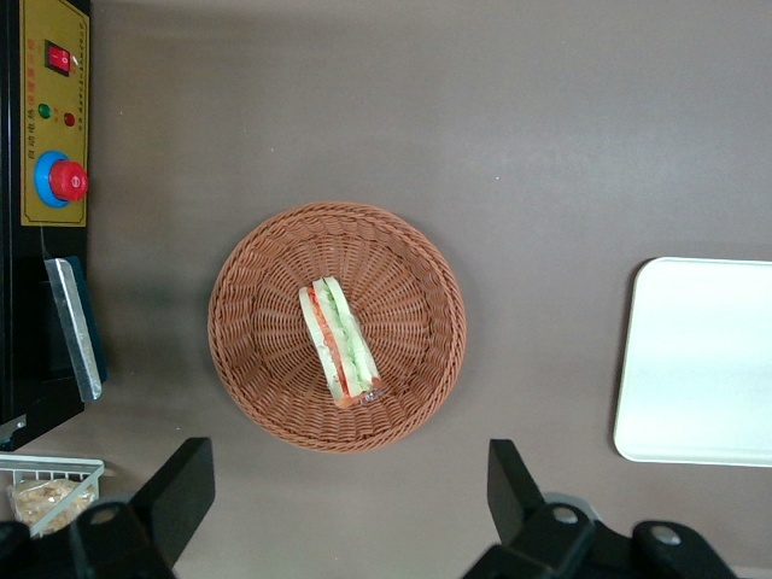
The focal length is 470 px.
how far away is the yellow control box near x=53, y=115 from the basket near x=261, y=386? 36.1 cm
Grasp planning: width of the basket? 29.4 cm
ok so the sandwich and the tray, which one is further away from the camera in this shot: the tray
